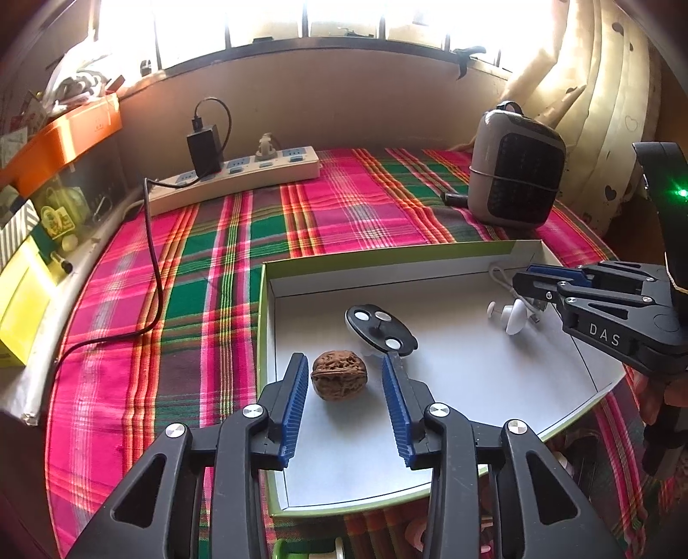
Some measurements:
Along the camera's viewing axis, the box near (337, 455) is 0.12 m out.
Measured in 3D, the distance from the walnut near (340, 381) to the spot at (514, 105) is 0.34 m.
The z-distance from the camera to the walnut near (340, 381) is 0.13 m.
As the crow flies, the box near (337, 455) to the spot at (297, 287) is 0.11 m.
The depth at the spot at (137, 386) is 0.14 m.
The straight-line distance between the spot at (137, 386) and the spot at (380, 345) is 0.17 m.
